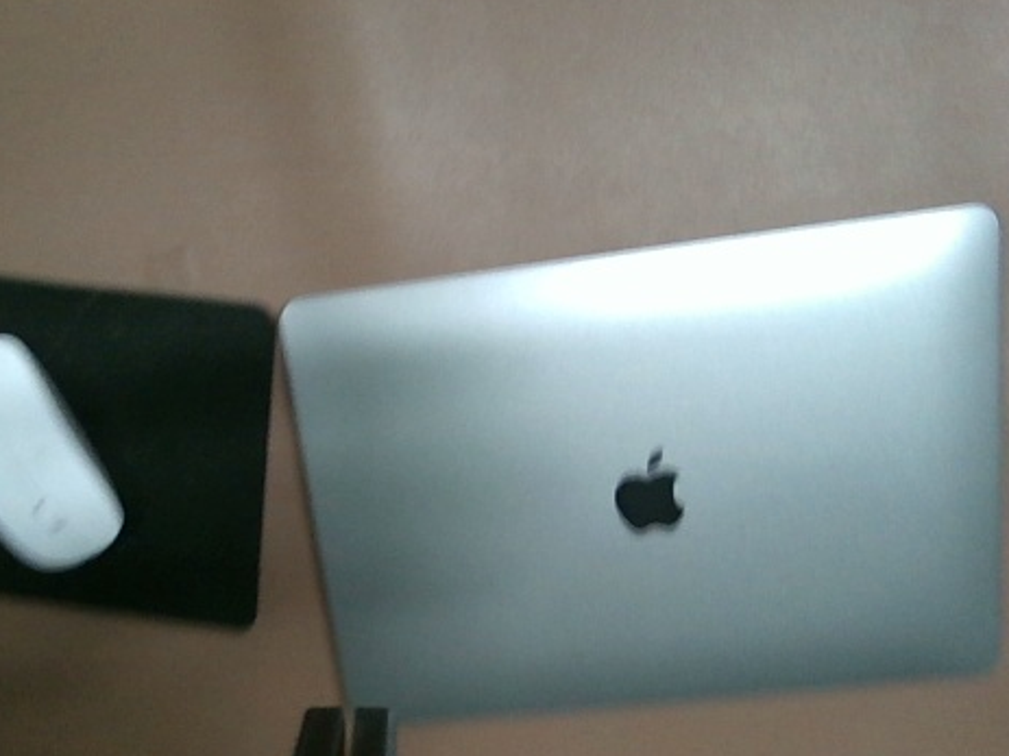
Q: Suppose the mouse is rotated so it points at the laptop. Does it then point right or left in the camera's view?
A: right
Q: To put the mouse at the image centre by turning the camera, should the camera turn left or right?
A: left
Q: Suppose the length of the mouse minus the length of the laptop came out above zero. Must something have gone wrong?
A: yes
Q: Which border of the image, left or right, is nearer to the laptop?
A: right
